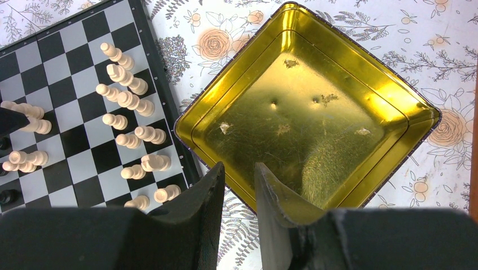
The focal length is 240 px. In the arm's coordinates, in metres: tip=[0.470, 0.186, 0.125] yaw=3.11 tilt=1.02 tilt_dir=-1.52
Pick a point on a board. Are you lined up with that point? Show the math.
Board: at (53, 64)
Where the gripper would land if it went straight down: (255, 169)
Offset right in the image ≈ -0.246 m
Offset up in the image ≈ 0.128 m
Image right, in the arm's axes = (cos(yaw), sin(yaw)) = (cos(3.11), sin(3.11)) = (-1.000, 0.032)
Image up, in the arm's axes = (-sin(yaw), cos(yaw)) = (-0.032, -1.000)
Move = offset right * image right + offset up * image up = -0.246 * (-1.000, 0.032) + 0.128 * (-0.032, -1.000) = (0.242, -0.136) m
Target = tip + move = (0.470, 0.186) + (0.242, -0.136) = (0.712, 0.050) m
Length of the move = sqrt(0.242^2 + (-0.136)^2) = 0.278 m
Lined up (within 0.02 m)? 0.278 >= 0.02, so no
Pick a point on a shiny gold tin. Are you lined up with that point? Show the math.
Shiny gold tin: at (306, 109)
Where the gripper would land if it went straight down: (255, 169)
Offset right in the image ≈ 0.055 m
Offset up in the image ≈ 0.064 m
Image right, in the arm's axes = (cos(yaw), sin(yaw)) = (cos(3.11), sin(3.11)) = (-1.000, 0.032)
Image up, in the arm's axes = (-sin(yaw), cos(yaw)) = (-0.032, -1.000)
Move = offset right * image right + offset up * image up = 0.055 * (-1.000, 0.032) + 0.064 * (-0.032, -1.000) = (-0.057, -0.062) m
Target = tip + move = (0.470, 0.186) + (-0.057, -0.062) = (0.413, 0.124) m
Length of the move = sqrt((-0.057)^2 + (-0.062)^2) = 0.084 m
Lined up (within 0.02 m)? 0.084 >= 0.02, so no
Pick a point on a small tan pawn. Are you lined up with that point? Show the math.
Small tan pawn: at (143, 199)
Where the gripper would land if it went straight down: (255, 169)
Offset right in the image ≈ -0.118 m
Offset up in the image ≈ -0.032 m
Image right, in the arm's axes = (cos(yaw), sin(yaw)) = (cos(3.11), sin(3.11)) = (-1.000, 0.032)
Image up, in the arm's axes = (-sin(yaw), cos(yaw)) = (-0.032, -1.000)
Move = offset right * image right + offset up * image up = -0.118 * (-1.000, 0.032) + (-0.032) * (-0.032, -1.000) = (0.119, 0.028) m
Target = tip + move = (0.470, 0.186) + (0.119, 0.028) = (0.589, 0.214) m
Length of the move = sqrt(0.119^2 + 0.028^2) = 0.122 m
Lined up (within 0.02 m)? 0.122 >= 0.02, so no
